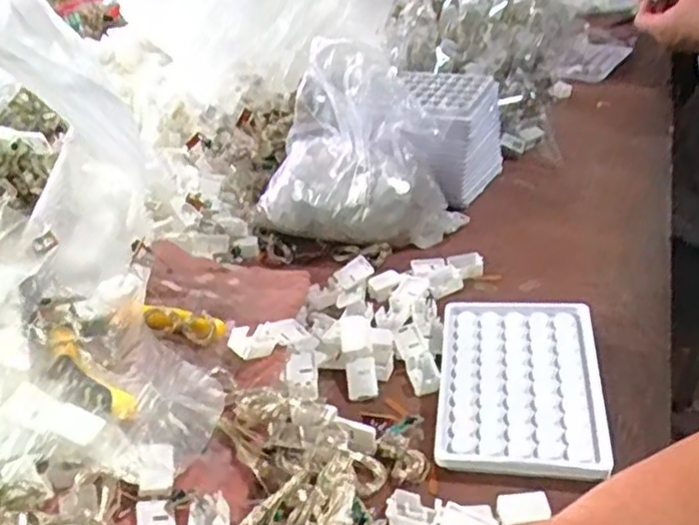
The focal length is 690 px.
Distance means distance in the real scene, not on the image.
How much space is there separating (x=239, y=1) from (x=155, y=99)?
0.480 ft

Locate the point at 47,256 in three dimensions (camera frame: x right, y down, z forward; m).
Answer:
(-0.183, -0.003, 0.418)

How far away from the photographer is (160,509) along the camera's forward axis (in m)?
0.360

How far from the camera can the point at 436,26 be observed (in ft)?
2.171

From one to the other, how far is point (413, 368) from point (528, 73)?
15.14 inches

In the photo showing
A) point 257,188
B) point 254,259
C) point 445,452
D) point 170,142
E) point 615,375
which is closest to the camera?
point 445,452

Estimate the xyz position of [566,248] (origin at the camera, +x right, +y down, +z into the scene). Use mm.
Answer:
(174, -11, 555)

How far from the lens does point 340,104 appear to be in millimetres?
560

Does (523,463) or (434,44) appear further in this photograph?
(434,44)

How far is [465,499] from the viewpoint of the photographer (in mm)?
381

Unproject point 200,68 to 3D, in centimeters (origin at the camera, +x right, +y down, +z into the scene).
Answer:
(-16.9, -22.0, 78.5)

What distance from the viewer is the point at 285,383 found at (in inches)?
16.77

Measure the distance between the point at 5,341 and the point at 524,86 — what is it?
1.733ft

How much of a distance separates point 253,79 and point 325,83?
22.7 centimetres

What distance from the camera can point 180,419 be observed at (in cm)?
36.8

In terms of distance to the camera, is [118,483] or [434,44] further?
[434,44]

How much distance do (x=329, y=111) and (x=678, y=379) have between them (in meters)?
1.276

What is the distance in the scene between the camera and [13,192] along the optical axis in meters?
0.517

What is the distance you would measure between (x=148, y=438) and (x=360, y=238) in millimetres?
264

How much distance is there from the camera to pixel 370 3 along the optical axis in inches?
31.75

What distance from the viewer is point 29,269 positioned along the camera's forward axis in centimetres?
41.3

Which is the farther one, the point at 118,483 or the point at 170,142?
the point at 170,142

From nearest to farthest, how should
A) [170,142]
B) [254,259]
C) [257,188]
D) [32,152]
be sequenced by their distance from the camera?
1. [32,152]
2. [254,259]
3. [257,188]
4. [170,142]
